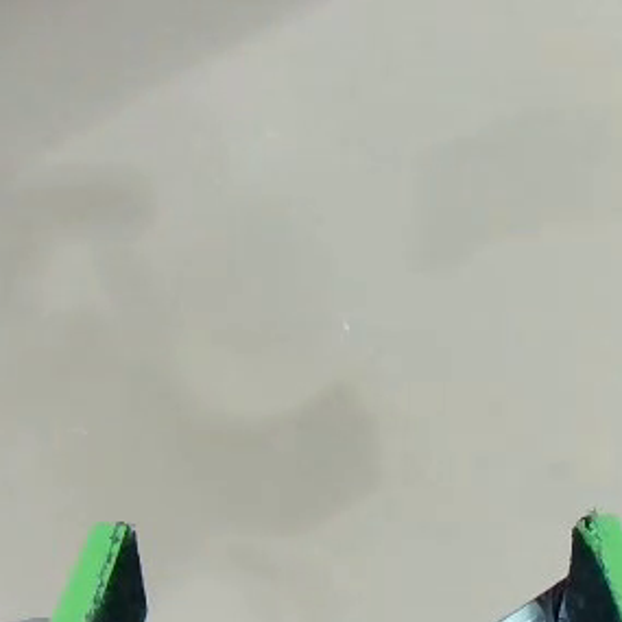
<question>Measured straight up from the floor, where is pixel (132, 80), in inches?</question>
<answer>0.0in.</answer>
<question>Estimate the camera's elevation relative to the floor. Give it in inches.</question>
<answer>9.8in.</answer>
